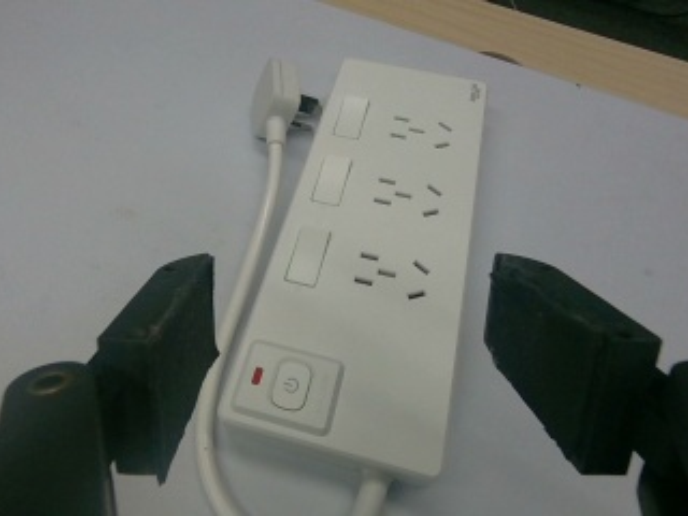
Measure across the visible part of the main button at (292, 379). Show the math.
Physical size ≈ 1.9 cm
Edge pixels: (285, 410), (297, 362)
Apparent size = √((297 - 285)² + (410 - 362)²) = 49 px
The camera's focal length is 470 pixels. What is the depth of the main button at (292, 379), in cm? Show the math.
Depth = focal length × physical size / apparent size = 470 × 1.9 / 49 = 18.2 cm
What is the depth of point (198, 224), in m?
0.25
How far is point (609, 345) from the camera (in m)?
0.07
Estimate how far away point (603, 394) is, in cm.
6.9
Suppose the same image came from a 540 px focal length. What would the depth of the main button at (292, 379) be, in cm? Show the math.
Depth = focal length × physical size / apparent size = 540 × 1.9 / 49 = 20.9 cm
